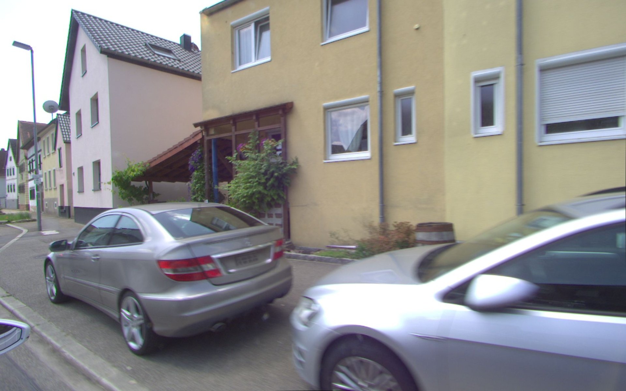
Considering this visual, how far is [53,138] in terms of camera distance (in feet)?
88.7

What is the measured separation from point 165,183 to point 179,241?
12394mm

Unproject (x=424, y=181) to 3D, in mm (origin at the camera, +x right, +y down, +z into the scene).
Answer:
(2277, -392, 6539)

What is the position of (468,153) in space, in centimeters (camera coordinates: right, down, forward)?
(297, -87, 612)

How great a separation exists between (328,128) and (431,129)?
2442mm

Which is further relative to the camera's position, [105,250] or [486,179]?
[486,179]

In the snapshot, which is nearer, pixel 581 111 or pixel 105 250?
pixel 105 250

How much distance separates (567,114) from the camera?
5.42 metres

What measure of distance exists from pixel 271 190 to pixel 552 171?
5.76 metres

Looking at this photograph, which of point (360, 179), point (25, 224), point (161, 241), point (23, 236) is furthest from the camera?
point (25, 224)

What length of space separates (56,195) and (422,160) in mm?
31324

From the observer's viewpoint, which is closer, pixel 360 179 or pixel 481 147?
pixel 481 147

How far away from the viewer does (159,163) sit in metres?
11.5

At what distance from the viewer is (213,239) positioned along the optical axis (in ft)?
9.77

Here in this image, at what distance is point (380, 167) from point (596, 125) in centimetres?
371

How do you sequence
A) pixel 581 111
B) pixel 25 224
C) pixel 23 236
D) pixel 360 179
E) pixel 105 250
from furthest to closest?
pixel 25 224 > pixel 23 236 > pixel 360 179 > pixel 581 111 > pixel 105 250

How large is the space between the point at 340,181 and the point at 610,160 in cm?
478

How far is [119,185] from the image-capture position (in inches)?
474

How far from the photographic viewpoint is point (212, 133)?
9.80 metres

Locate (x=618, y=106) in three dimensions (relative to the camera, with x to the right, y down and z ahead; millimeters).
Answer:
(4832, -1447, 5070)

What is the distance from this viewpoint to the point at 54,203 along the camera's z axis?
91.2 feet

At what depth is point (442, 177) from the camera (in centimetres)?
638

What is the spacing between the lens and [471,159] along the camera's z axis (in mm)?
6108
